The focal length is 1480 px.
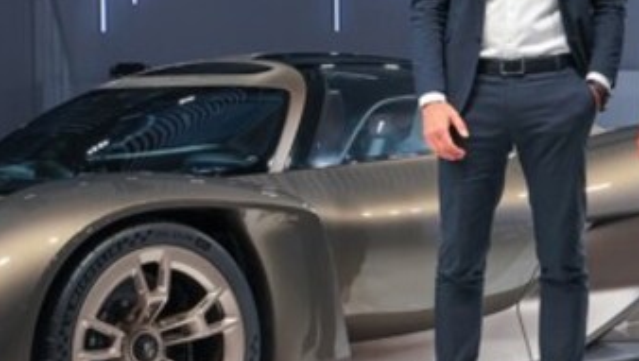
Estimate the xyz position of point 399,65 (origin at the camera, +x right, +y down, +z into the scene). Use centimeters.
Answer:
(22, -32, 405)

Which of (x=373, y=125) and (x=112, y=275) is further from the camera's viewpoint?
(x=373, y=125)

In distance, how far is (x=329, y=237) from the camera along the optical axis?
341cm

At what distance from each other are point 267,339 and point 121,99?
0.98 metres

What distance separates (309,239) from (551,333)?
1.90 ft

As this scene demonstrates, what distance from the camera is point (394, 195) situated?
3.58m

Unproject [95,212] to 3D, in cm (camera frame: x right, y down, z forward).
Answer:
(-46, 7, 307)

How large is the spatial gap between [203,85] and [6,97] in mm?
10702

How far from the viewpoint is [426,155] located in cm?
377

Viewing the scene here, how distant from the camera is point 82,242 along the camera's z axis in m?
3.06

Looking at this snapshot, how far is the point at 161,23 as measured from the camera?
45.4ft

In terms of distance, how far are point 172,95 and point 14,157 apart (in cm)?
44

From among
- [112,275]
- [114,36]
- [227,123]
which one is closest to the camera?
[112,275]

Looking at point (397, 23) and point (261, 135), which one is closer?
point (261, 135)

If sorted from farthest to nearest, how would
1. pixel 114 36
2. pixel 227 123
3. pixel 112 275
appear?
pixel 114 36 → pixel 227 123 → pixel 112 275

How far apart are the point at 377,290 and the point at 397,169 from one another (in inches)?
13.3

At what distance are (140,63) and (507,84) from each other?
10.4 m

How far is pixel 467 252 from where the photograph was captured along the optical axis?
10.8ft

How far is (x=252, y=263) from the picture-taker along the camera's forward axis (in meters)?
3.30

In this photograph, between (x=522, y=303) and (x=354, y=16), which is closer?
(x=522, y=303)

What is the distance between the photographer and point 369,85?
384 centimetres

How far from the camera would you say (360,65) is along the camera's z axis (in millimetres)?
3931

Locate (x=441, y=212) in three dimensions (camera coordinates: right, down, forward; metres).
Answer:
(0.27, 0.07, 3.31)
